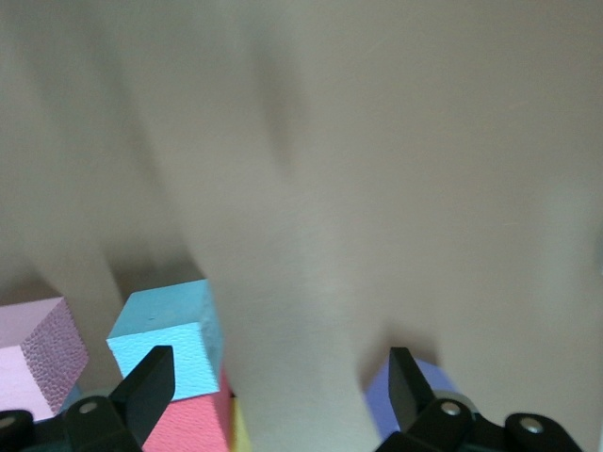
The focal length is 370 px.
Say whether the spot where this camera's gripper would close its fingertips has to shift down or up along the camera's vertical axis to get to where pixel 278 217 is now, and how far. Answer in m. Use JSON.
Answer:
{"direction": "up", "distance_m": 0.072}

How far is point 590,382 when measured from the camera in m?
0.407

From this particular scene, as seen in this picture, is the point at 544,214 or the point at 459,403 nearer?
the point at 459,403

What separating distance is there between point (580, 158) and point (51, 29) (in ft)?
1.313

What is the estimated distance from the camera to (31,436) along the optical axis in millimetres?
99

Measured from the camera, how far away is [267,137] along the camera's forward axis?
0.259m

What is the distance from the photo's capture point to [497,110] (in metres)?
0.279

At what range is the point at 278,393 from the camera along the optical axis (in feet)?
1.117

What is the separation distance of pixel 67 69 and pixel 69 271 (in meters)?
0.141

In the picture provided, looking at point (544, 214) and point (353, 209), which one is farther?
point (544, 214)

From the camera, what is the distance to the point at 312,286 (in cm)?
30.7

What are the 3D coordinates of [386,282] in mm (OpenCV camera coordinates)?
(71, 46, 317)

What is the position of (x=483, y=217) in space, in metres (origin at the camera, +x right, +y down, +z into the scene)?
(0.153, -0.011, 0.310)

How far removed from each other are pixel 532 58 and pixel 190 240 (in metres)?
0.290

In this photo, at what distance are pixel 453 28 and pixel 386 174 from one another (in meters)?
0.111

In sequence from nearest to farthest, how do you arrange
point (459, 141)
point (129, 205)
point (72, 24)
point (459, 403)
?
point (459, 403) < point (72, 24) < point (129, 205) < point (459, 141)

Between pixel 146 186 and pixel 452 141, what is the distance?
0.759 ft

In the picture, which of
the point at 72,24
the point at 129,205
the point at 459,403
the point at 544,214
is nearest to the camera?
the point at 459,403

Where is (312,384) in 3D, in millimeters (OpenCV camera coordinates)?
(7, 146, 343)

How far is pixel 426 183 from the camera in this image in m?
0.291

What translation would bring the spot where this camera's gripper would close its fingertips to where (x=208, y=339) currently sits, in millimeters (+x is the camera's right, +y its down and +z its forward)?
(-57, 15, 94)

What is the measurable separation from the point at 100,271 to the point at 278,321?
0.145m

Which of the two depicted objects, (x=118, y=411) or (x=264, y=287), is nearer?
(x=118, y=411)

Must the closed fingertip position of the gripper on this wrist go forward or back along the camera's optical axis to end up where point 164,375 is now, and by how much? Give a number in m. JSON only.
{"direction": "back", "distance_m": 0.022}

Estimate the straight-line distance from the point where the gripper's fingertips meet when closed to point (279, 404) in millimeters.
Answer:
208

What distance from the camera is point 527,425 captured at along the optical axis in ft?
0.311

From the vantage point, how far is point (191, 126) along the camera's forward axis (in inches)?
9.81
